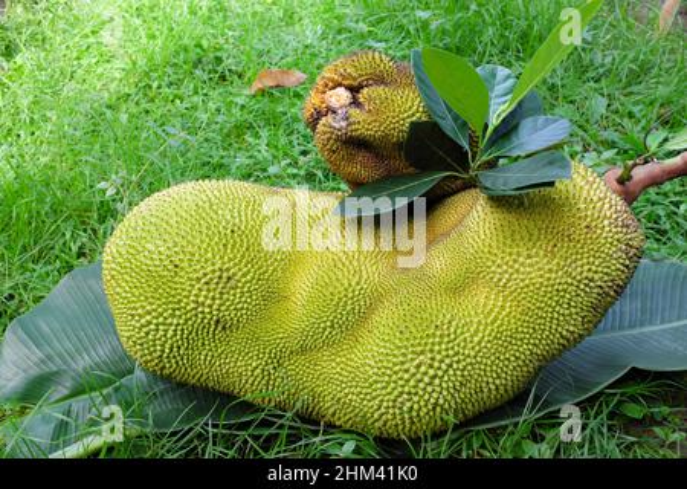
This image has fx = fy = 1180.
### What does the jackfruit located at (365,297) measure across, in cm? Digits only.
32.7

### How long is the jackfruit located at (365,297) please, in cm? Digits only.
46.9

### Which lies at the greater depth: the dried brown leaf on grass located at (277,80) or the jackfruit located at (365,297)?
dried brown leaf on grass

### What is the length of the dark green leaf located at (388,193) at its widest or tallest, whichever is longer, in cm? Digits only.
11.7

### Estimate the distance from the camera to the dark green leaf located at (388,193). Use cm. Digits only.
110.4

